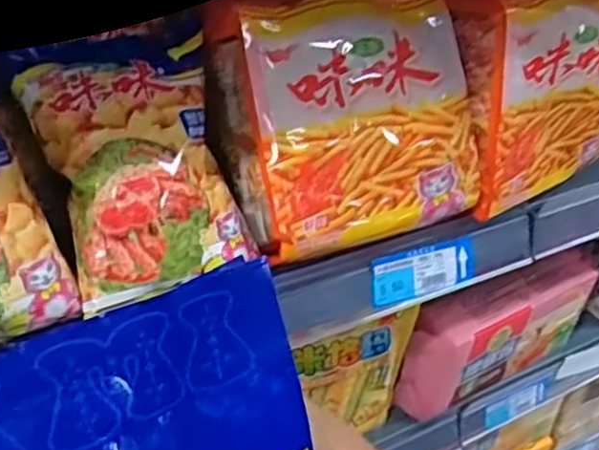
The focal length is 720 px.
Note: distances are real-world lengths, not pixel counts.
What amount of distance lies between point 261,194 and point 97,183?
108 millimetres

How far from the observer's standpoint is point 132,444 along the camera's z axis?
0.792ft

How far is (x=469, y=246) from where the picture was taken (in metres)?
0.584

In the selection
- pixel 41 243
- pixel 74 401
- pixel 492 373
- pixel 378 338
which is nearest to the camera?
pixel 74 401

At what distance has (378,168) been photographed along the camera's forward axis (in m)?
0.507

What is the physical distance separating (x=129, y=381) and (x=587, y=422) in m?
0.971

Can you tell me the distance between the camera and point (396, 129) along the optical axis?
0.512m

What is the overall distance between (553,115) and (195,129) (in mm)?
298

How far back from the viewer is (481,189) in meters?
0.559

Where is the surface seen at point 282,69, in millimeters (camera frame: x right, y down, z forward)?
(-11, -102, 469)

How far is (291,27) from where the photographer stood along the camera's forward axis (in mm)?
473

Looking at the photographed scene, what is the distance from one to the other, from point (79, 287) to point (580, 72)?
416mm

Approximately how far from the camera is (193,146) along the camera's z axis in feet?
1.516

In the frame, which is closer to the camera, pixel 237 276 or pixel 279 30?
pixel 237 276

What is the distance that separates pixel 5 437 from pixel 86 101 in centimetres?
25.7

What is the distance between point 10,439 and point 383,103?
1.166 ft

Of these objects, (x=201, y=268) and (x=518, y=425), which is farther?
(x=518, y=425)

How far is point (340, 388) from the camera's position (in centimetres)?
67.6

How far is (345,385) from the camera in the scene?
2.223 feet

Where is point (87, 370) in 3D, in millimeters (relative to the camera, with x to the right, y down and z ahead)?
(-67, 46, 231)

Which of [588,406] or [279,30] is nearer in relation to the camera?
[279,30]

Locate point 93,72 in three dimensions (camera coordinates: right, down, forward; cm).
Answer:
(-12.5, -9.3, 43.8)

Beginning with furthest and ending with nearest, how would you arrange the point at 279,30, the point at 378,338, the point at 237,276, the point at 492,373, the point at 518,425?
the point at 518,425 > the point at 492,373 > the point at 378,338 > the point at 279,30 > the point at 237,276
